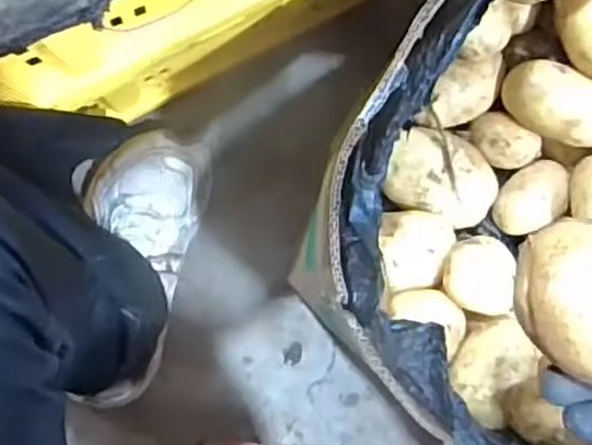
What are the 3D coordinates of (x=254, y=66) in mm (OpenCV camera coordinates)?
(-42, -161, 746)

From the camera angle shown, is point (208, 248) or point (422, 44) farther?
point (208, 248)

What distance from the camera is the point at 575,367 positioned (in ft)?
1.046

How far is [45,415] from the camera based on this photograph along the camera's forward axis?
0.304m

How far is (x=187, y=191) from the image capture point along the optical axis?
679 millimetres

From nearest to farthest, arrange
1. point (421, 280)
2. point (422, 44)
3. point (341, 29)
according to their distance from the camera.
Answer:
point (422, 44) < point (421, 280) < point (341, 29)

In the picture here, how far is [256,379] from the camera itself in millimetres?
758

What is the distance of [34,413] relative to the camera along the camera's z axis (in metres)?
0.294

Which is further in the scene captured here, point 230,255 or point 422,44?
point 230,255

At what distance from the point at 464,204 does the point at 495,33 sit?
6.52 inches

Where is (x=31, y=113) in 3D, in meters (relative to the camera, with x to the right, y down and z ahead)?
(-0.162, -0.067, 0.453)

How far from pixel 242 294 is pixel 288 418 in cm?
13.6

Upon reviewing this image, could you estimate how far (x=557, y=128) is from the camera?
68.2 cm

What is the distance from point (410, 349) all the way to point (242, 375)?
30.4 cm

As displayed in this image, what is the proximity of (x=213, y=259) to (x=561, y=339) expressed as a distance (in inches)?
18.42

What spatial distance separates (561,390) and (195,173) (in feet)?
1.383

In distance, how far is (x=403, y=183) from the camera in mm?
713

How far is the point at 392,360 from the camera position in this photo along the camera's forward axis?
18.57 inches

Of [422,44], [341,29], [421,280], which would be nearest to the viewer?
[422,44]

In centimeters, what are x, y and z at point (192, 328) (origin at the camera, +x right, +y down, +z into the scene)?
(-10.3, 10.4, 74.5)

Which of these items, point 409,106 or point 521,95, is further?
point 521,95

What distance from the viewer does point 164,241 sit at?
665 mm

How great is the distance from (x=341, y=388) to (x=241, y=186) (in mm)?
232
